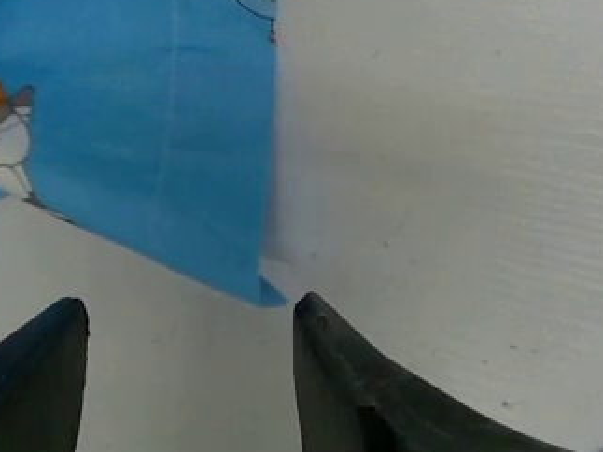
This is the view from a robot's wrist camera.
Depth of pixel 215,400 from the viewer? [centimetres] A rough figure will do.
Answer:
Roughly 24 centimetres from the viewpoint.
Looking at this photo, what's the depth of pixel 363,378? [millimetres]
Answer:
Pixel 363,378 sits about 100 millimetres away.
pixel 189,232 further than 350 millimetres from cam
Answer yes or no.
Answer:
no
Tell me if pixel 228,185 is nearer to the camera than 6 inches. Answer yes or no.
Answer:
no
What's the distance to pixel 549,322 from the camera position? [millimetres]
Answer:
The depth is 204 millimetres.
